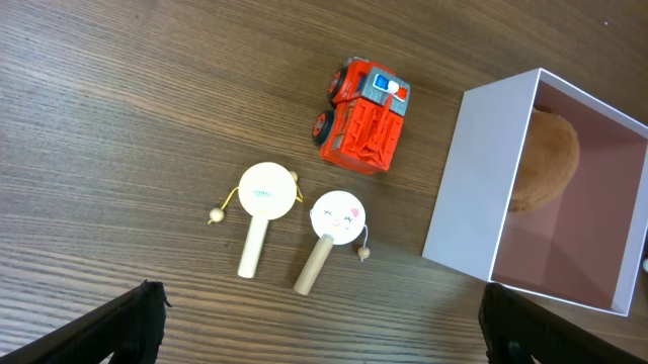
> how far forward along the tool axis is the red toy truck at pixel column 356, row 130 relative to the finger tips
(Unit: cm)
17.5 cm
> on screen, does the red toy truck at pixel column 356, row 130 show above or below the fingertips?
above
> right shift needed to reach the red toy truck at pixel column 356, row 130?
yep
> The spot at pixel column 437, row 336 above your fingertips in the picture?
nope
